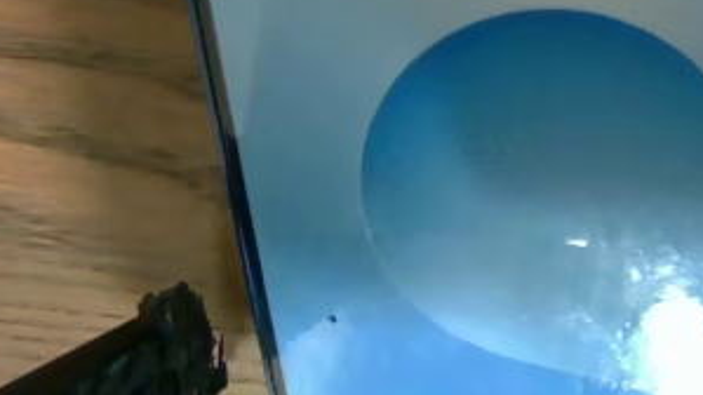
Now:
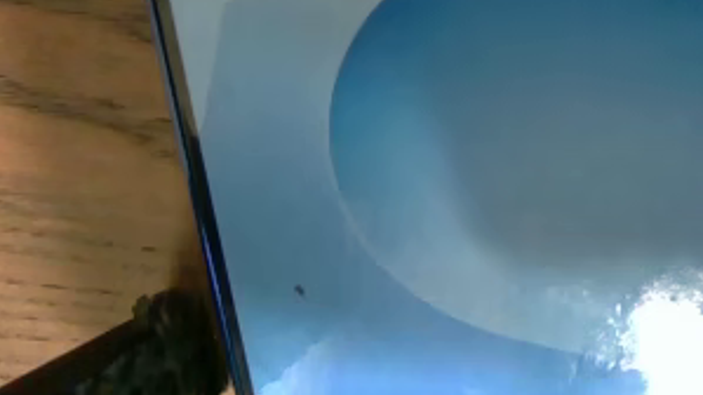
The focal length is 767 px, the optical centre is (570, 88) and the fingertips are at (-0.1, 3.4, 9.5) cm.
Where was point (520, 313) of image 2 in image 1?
[529, 339]
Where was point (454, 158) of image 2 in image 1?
[474, 198]
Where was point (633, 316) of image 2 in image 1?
[633, 341]
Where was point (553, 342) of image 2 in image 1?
[560, 365]
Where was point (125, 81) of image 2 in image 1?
[179, 132]
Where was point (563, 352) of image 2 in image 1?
[569, 374]
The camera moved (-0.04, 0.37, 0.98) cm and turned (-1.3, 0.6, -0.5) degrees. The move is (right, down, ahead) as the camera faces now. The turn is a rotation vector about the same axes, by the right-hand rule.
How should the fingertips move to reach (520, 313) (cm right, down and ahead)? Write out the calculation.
Same point in image 1: (529, 339)
Lens distortion: small
Corrected for the turn = (529, 339) rotated by (1.3, -0.6, 0.5) degrees = (519, 320)
Shift in y = 320 - 313 = 7 px, too small to triangulate
Estimated depth ≈ 8.3 cm
Right of the camera = (x - centre x) · depth / focal length = (520 - 570) · 8.3 / 767 = -0.5 cm
Down from the camera = (y - centre y) · depth / focal length = (313 - 88) · 8.3 / 767 = 2.4 cm
Offset = (right, down, depth) - fingertips = (-0.5, 2.4, 8.3) - (-0.1, 3.4, 9.5) = (-0.4, -1.0, -1.2) cm
Between the fingers? maybe
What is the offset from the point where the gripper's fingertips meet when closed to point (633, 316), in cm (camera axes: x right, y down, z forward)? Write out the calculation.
Same point in image 1: (633, 341)
Lens distortion: small, but the shift is too small to rely on once the turn is undone
Estimated depth ≈ 8.2 cm
Right of the camera = (x - centre x) · depth / focal length = (633 - 570) · 8.2 / 767 = 0.7 cm
Down from the camera = (y - centre y) · depth / focal length = (316 - 88) · 8.2 / 767 = 2.4 cm
Offset = (right, down, depth) - fingertips = (0.7, 2.4, 8.2) - (-0.1, 3.4, 9.5) = (0.8, -1.0, -1.3) cm
Between the fingers? maybe
